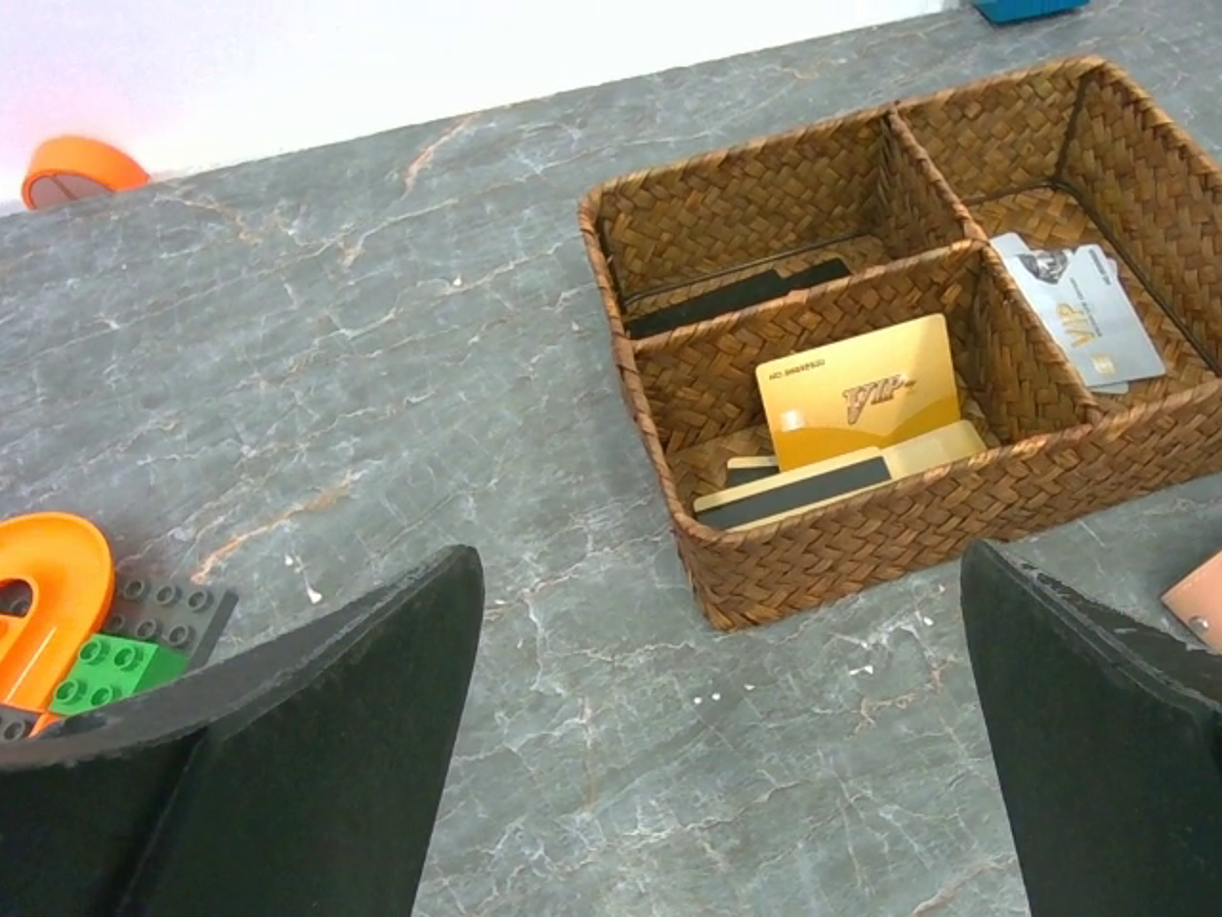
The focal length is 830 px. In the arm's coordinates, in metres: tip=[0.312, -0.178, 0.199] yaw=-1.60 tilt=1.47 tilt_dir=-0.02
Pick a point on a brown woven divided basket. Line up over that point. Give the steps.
Brown woven divided basket: at (1041, 153)
Where the gripper would land: (770, 791)
Error right in the image ≈ 0.152 m
Error up in the image ≈ 0.302 m
Image right, in the arm's axes = (cos(yaw), sin(yaw)) = (cos(-1.60), sin(-1.60)) = (-0.029, -1.000)
Image up, in the arm's axes = (-sin(yaw), cos(yaw)) = (1.000, -0.029)
Move = error right · image right + error up · image up = 0.152 · (-0.029, -1.000) + 0.302 · (1.000, -0.029) = (0.298, -0.161) m
Target = tip + move = (0.312, -0.178) + (0.298, -0.161) = (0.610, -0.339) m
Length of the move = √(0.298² + (-0.161)²) = 0.339 m
Lined up before the move (within 0.02 m)? 0.339 ≥ 0.02, so no
